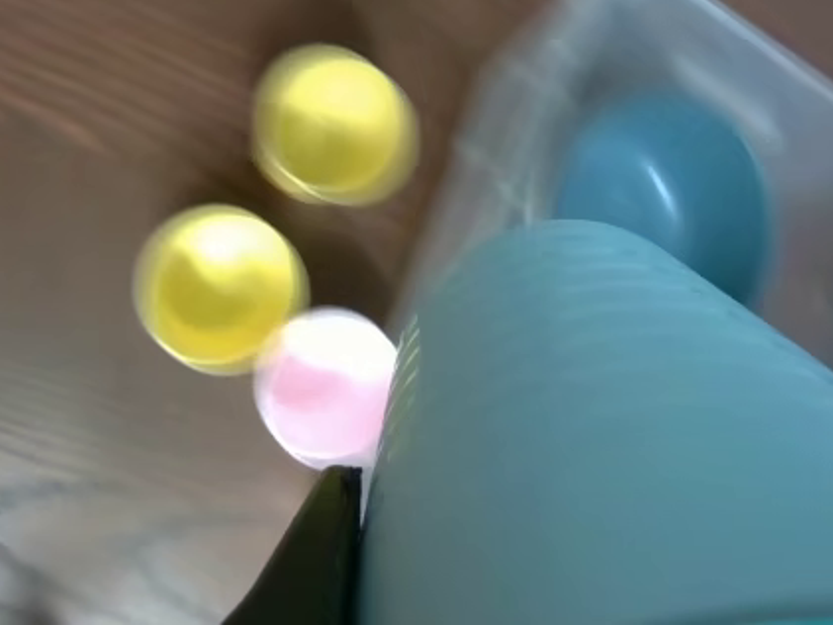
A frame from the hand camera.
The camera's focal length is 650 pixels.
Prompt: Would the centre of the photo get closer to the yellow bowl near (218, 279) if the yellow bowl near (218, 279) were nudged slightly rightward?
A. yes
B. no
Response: A. yes

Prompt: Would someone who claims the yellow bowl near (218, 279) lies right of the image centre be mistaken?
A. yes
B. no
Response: A. yes

